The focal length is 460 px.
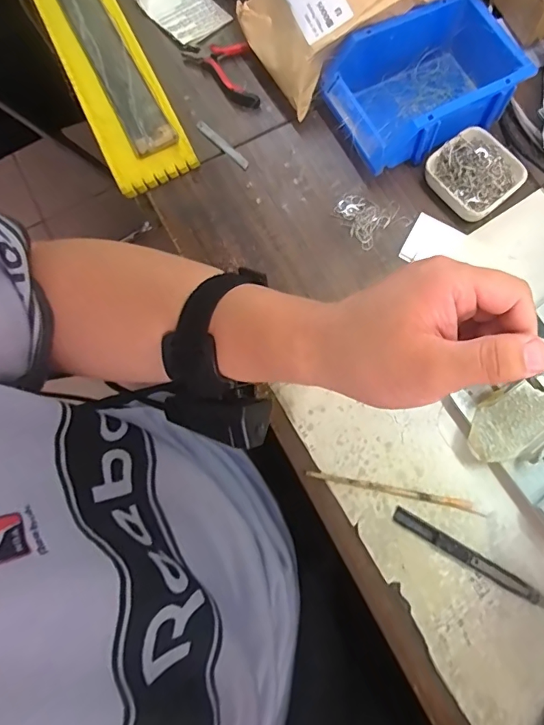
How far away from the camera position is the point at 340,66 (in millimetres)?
402

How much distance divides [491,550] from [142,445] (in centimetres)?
29.2

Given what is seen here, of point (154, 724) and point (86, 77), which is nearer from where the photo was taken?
point (154, 724)

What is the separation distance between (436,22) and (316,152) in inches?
7.25

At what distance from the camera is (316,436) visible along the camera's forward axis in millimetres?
419

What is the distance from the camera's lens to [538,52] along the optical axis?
0.42 meters

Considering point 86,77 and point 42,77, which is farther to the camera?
point 42,77

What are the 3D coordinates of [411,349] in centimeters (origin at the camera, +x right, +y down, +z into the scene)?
(7.1, -0.8, 22.3)

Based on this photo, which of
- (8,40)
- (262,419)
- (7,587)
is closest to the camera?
(7,587)

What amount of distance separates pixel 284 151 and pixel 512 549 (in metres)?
0.42

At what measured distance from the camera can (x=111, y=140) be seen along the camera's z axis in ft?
1.52

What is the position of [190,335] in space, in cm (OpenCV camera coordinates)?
(-4.6, -2.2, 29.9)

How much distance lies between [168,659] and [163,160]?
40.4 cm

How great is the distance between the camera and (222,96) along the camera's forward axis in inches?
18.59

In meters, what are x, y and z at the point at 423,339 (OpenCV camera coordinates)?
(0.077, -0.013, 0.220)

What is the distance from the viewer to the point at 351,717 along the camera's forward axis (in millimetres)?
468

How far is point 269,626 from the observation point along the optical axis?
436mm

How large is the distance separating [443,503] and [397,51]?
43.8cm

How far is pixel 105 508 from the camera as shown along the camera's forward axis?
358 mm

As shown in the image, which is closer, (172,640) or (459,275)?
(459,275)

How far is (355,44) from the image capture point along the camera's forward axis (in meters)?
0.38

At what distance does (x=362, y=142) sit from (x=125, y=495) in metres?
0.35

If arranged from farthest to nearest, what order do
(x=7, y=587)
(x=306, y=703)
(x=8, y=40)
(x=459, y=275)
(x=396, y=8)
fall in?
(x=8, y=40) > (x=306, y=703) > (x=396, y=8) > (x=7, y=587) > (x=459, y=275)
